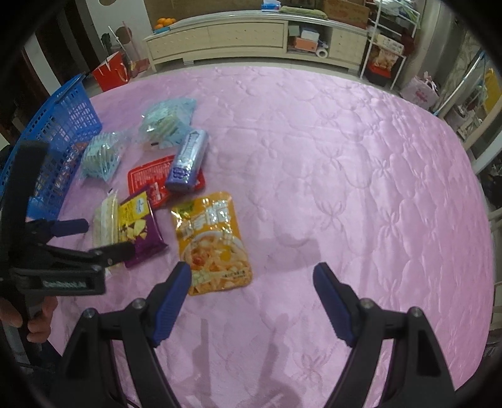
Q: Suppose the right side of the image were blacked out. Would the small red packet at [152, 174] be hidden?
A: no
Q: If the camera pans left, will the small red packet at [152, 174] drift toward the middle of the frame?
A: yes
